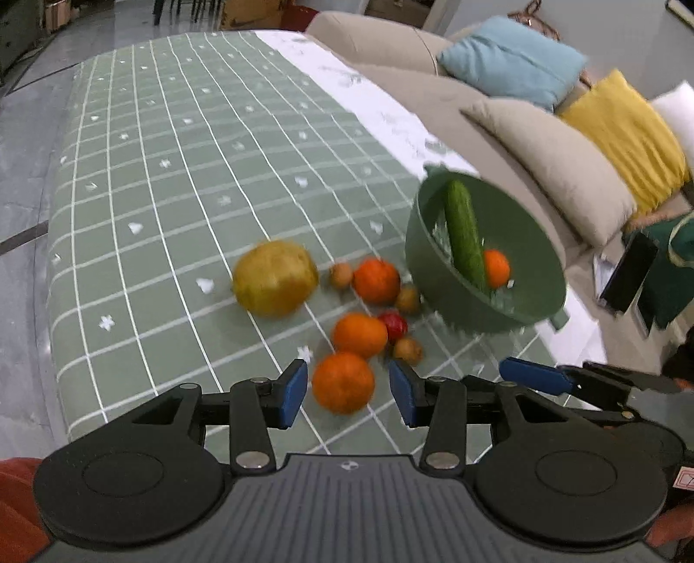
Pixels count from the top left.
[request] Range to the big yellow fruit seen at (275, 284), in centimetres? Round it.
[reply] 23 centimetres
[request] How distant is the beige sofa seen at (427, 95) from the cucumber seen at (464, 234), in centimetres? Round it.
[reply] 53 centimetres
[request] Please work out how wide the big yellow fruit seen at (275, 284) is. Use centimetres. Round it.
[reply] 7 centimetres
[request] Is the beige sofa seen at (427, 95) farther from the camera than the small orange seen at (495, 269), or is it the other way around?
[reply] The beige sofa
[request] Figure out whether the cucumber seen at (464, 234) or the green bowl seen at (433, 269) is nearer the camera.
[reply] The green bowl
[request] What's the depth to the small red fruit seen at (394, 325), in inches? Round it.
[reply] 11 inches
